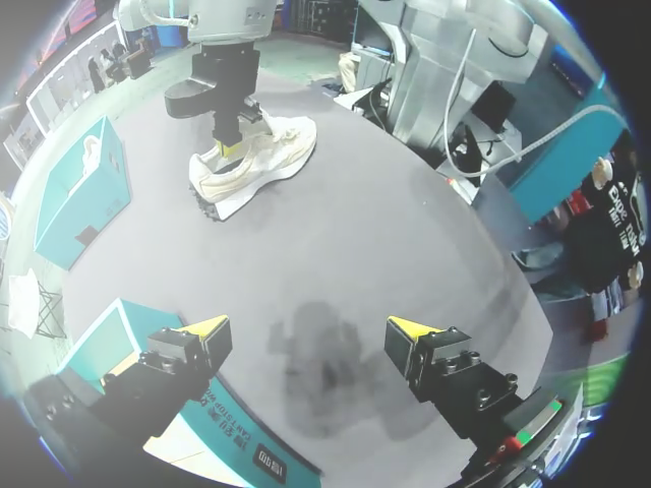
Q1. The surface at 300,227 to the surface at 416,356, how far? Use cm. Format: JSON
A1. {"value_cm": 30.9}

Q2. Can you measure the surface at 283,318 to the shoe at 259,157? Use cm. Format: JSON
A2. {"value_cm": 25.7}

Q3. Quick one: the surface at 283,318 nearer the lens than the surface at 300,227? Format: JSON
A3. {"value": true}

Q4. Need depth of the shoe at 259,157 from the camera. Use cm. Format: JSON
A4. {"value_cm": 32.3}

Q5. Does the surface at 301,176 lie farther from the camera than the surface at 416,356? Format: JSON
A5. {"value": true}

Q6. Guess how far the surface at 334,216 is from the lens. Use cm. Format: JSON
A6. {"value_cm": 38.1}

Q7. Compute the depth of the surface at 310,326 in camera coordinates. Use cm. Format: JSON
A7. {"value_cm": 30.3}

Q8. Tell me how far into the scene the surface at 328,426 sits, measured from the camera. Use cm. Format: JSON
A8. {"value_cm": 23.8}

